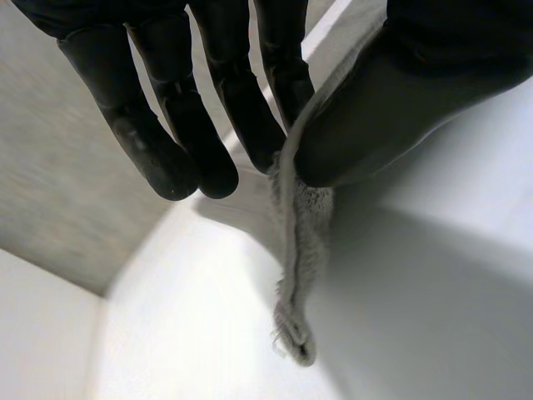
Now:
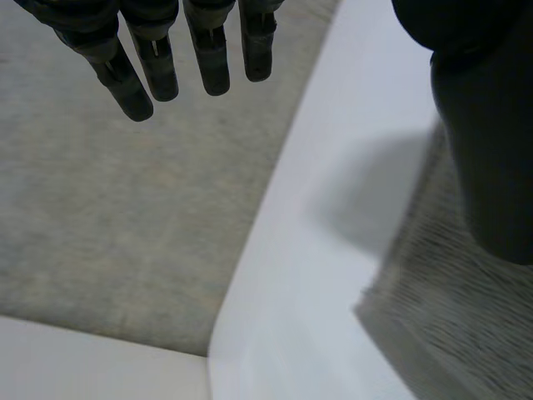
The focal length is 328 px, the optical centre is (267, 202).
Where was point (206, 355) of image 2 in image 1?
[102, 296]
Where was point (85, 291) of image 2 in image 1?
[13, 213]
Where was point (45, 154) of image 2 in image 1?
[18, 89]
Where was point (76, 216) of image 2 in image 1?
[28, 147]
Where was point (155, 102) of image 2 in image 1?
hidden
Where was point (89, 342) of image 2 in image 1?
[3, 255]
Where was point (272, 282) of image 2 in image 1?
[177, 236]
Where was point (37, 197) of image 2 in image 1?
out of view
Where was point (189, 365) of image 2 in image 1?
[87, 298]
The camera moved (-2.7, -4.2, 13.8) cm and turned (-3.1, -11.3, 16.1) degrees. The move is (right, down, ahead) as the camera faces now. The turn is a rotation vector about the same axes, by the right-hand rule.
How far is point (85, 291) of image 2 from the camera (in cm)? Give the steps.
Match in image 1: (13, 213)
Lens distortion: small
Corrected for the turn = (13, 213) rotated by (3.1, 11.3, -16.1) degrees = (113, 248)
Disparity in y = 248 - 291 = -43 px
Pixels from centre = 248 - 202 = 46 px
Depth = (focal length · move down - pixels from centre · move ahead) / disparity = (328 · (-4.2) - 46 · 13.8) / (-43) = (-1377.6 - 634.8) / (-43) = -2012.4 / (-43) = 46.8 cm
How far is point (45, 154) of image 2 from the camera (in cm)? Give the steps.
Match in image 1: (18, 89)
Lens distortion: small
Corrected for the turn = (18, 89) rotated by (3.1, 11.3, -16.1) degrees = (84, 142)
Disparity in x = 84 - 45 = 39 px
Pixels from centre = 84 - 267 = -183 px
Depth = (focal length · move right - pixels from centre · move ahead) / disparity = (328 · (-2.7) - (-183) · 13.8) / 39 = (-885.6 - (-2525.4)) / 39 = 1639.8 / 39 = 42.0 cm
